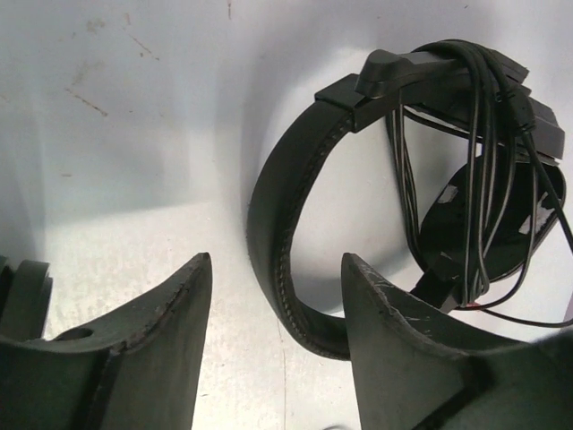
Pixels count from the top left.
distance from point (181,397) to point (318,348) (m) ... 0.10
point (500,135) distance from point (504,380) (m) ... 0.15
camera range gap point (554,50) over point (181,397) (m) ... 0.19
